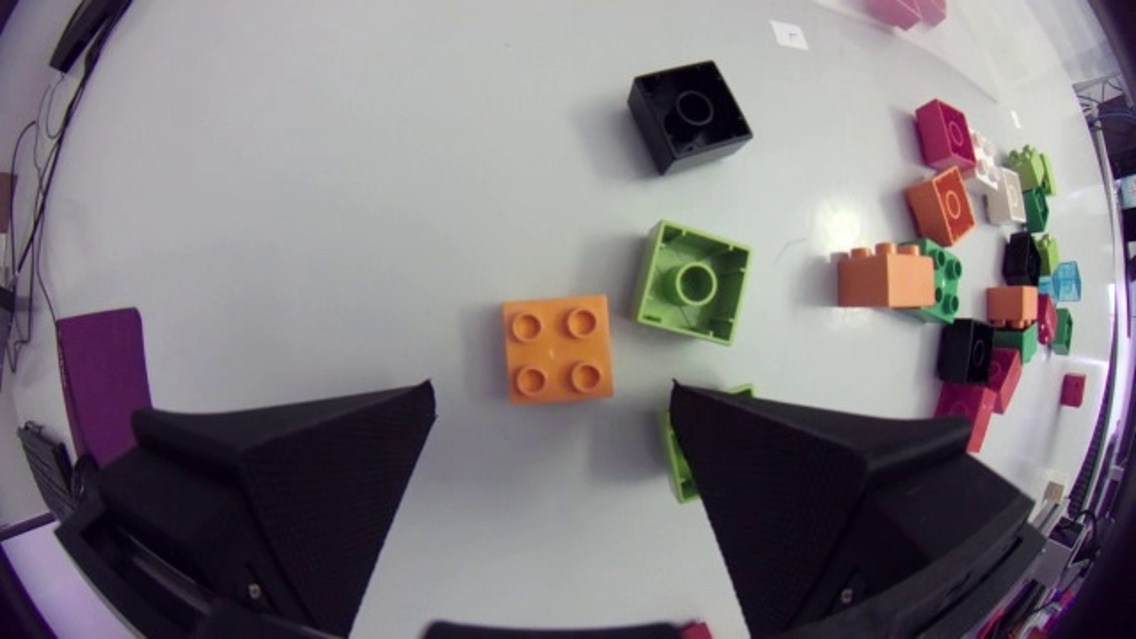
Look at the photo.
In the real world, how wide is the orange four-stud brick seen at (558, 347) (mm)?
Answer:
31 mm
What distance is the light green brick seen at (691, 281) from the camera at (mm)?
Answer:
122 mm
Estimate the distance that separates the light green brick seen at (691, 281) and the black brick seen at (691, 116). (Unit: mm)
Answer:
58 mm
